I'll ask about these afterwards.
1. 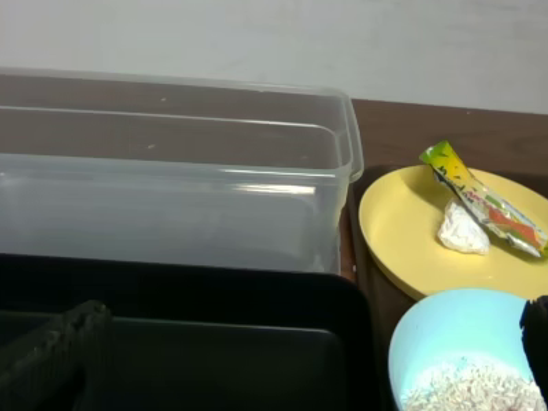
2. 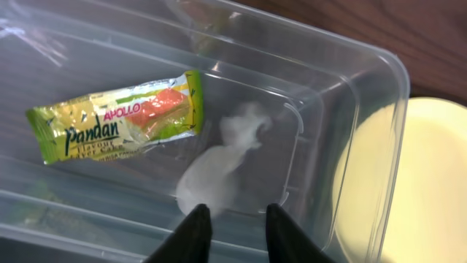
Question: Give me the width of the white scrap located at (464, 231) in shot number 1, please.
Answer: Roughly 3.9 cm.

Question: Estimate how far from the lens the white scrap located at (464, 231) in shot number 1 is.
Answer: Roughly 35.4 cm.

